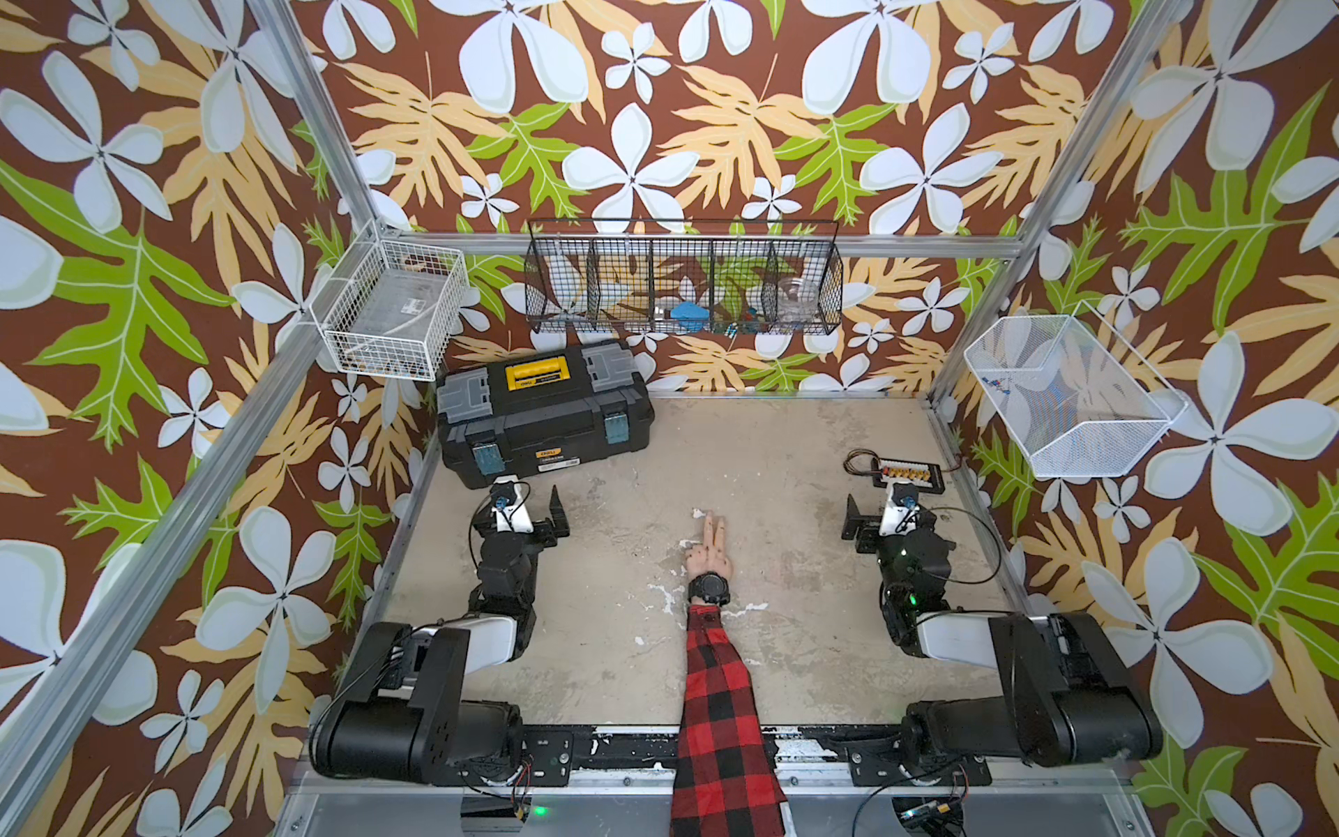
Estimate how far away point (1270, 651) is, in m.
0.56
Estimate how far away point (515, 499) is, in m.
0.75
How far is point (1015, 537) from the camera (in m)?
1.00
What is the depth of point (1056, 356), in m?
0.88
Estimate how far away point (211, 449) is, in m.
0.60
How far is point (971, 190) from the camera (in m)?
0.90
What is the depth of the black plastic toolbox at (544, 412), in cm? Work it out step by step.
Opposite edges: (532, 354), (556, 470)
Physical size ~ 24.1 cm
Apparent size = sqrt((556 - 532)**2 + (470 - 354)**2) = 118 px
Focal length ~ 510 px
Depth = focal length * physical size / apparent size = 510 * 24.1 / 118 = 104.2 cm
